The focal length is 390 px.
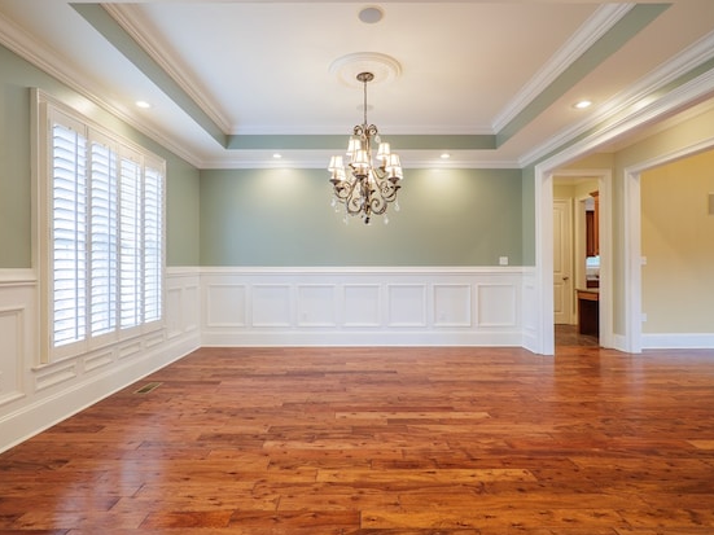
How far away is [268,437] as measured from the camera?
8.50 ft

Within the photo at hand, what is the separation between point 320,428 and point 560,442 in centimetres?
159

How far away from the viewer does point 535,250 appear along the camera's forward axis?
204 inches

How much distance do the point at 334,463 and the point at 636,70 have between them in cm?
350

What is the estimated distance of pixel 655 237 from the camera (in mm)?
5368

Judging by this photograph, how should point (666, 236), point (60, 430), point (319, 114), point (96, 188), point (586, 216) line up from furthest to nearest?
point (586, 216), point (666, 236), point (319, 114), point (96, 188), point (60, 430)

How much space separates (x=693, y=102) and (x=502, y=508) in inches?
121

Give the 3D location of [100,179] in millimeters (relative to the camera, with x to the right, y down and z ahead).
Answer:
(-2164, -741, 3183)

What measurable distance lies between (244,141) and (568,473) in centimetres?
472

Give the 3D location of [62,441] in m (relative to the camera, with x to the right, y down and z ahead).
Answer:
(-1.95, 1.15, 2.50)

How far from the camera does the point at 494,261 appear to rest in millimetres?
5616

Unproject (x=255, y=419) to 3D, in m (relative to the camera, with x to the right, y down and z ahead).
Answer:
(-0.77, 1.15, 2.89)

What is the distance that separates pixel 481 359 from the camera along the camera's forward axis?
15.7 ft

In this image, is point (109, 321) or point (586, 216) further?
point (586, 216)

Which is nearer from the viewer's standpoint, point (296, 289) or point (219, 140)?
point (219, 140)

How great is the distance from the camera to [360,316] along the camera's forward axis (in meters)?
5.55

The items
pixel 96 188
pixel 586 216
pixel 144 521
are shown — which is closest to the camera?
pixel 144 521

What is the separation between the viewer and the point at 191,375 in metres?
4.06

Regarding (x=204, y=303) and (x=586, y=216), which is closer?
(x=204, y=303)

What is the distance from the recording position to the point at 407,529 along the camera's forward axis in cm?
171

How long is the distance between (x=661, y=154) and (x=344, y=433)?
16.1 ft

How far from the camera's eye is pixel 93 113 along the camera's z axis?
315cm

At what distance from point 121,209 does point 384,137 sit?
314 centimetres
